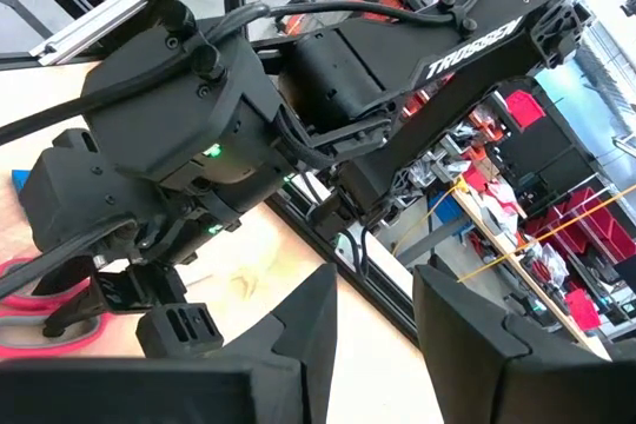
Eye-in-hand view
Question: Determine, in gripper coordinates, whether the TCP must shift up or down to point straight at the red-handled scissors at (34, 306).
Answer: Move down.

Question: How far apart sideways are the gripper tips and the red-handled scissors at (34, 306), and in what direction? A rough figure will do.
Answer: That's 22 cm to the left.

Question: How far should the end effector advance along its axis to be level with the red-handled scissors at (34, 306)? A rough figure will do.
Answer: The red-handled scissors at (34, 306) is 12 cm ahead.

